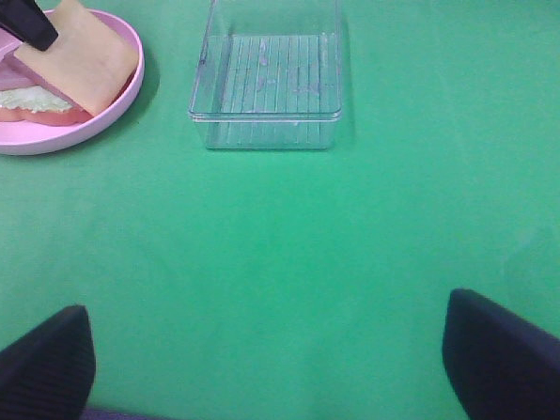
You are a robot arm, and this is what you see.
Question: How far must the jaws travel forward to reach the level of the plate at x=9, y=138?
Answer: It's 34.9 cm.

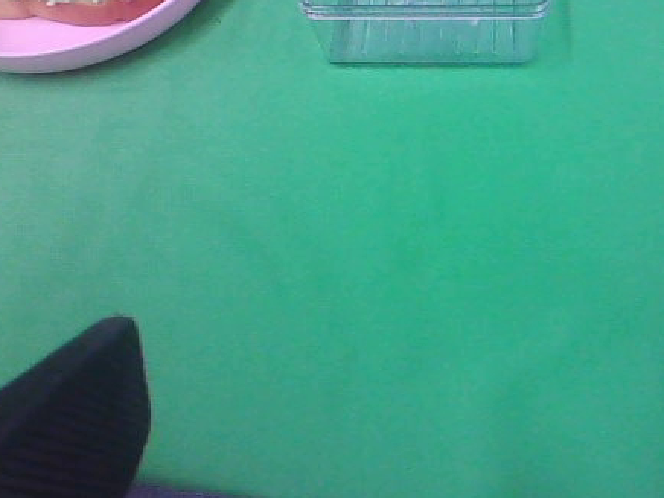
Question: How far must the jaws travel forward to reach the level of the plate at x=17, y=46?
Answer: It's 34.8 cm.

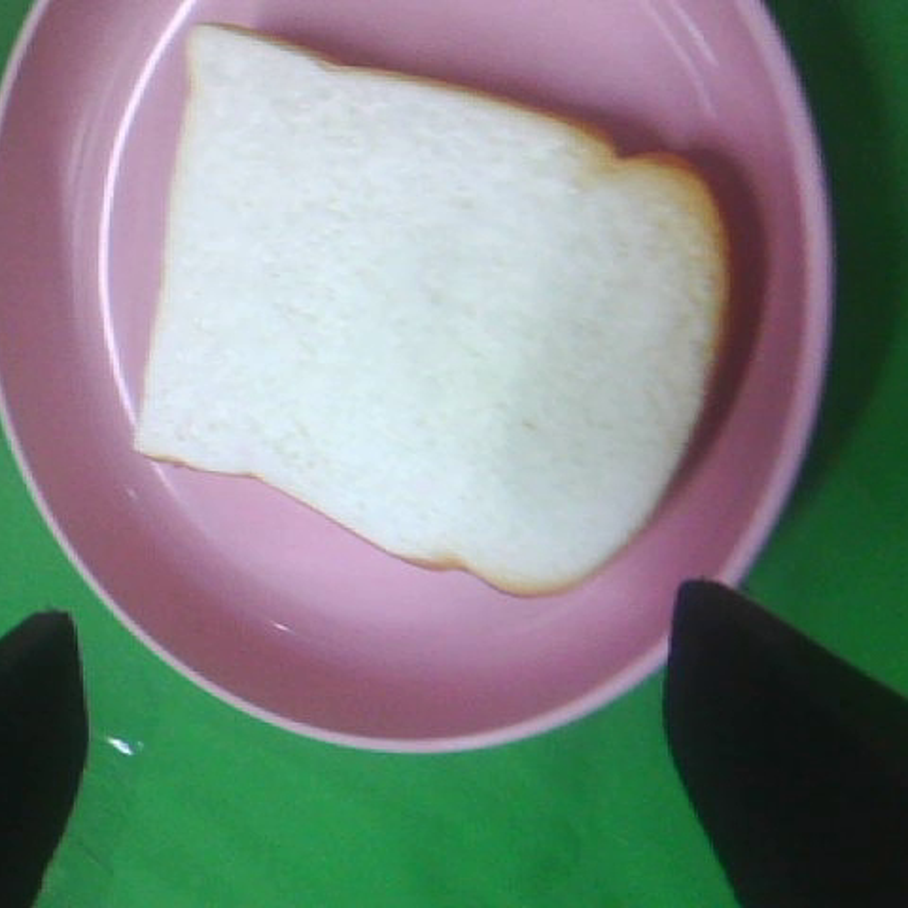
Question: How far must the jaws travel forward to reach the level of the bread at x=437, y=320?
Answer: It's 8.8 cm.

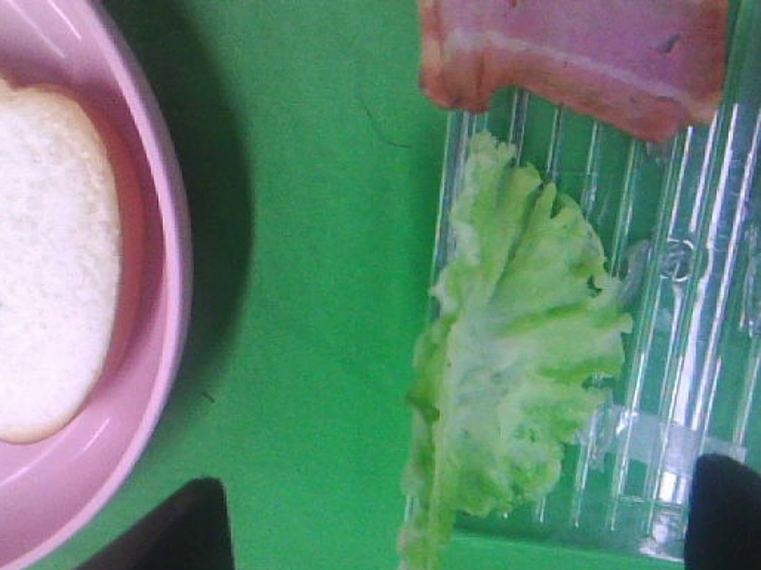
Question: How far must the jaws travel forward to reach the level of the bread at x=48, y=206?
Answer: It's 8.5 cm.

